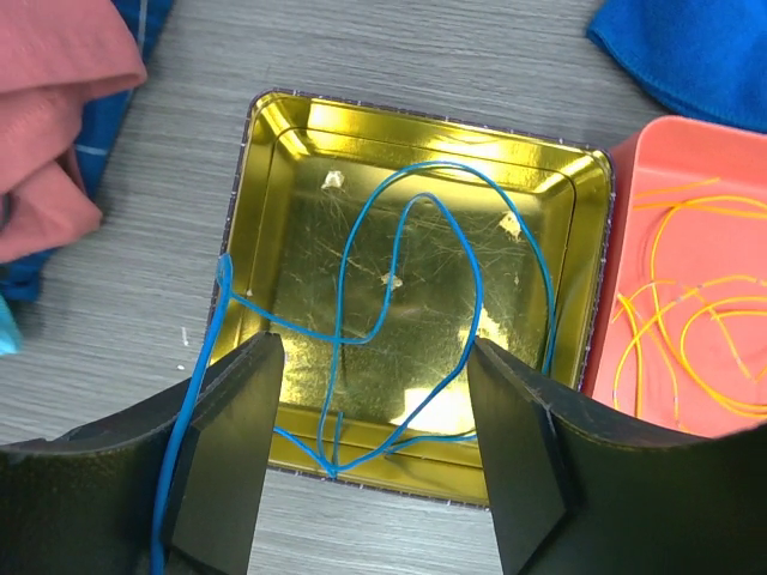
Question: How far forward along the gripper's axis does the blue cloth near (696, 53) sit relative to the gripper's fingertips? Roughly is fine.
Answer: 16 cm

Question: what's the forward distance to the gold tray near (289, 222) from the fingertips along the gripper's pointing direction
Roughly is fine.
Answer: 11 cm

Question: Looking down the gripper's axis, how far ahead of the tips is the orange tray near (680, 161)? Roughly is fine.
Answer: 13 cm

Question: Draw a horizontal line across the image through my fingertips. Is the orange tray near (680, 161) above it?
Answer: yes

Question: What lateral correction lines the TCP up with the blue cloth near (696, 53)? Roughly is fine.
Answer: 16 cm right

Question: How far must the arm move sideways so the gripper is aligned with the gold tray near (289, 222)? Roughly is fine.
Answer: 5 cm left

